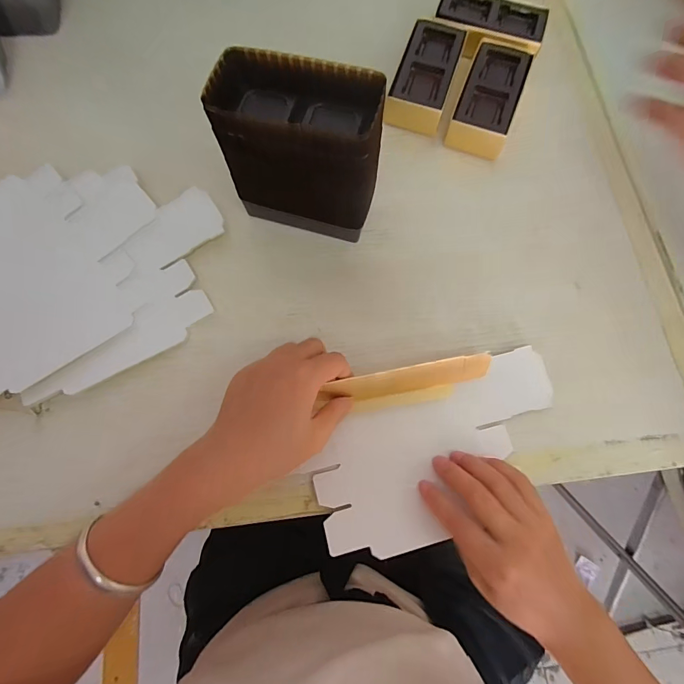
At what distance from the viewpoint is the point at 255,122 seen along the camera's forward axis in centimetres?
25.1

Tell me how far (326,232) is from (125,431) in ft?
0.778

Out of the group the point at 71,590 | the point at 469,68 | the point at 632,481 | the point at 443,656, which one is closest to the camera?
the point at 71,590

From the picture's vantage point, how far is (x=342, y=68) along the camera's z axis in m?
0.259

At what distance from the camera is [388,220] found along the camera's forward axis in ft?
1.194

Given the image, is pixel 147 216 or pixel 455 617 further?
pixel 455 617

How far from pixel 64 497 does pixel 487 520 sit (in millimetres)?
310

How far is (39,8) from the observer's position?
41.0 centimetres

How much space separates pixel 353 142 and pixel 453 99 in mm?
188

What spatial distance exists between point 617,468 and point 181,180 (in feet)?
1.527

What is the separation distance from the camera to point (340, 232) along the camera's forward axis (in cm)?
35.1

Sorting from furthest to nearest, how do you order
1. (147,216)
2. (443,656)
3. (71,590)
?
(147,216)
(443,656)
(71,590)

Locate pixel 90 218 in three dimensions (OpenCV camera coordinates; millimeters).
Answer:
(-226, -111, 345)

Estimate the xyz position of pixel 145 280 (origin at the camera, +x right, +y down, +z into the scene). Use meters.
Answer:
(-0.173, -0.054, 0.338)

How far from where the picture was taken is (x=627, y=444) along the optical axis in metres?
0.309

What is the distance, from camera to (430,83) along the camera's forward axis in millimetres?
382

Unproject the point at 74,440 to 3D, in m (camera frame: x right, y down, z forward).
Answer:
(-0.210, 0.077, 0.301)

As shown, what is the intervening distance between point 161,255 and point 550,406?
0.357 metres

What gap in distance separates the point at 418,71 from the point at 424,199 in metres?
0.130

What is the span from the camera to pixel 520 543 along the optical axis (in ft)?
0.793

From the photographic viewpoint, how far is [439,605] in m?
0.402

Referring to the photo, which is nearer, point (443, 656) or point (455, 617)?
point (443, 656)

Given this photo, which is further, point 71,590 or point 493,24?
point 493,24
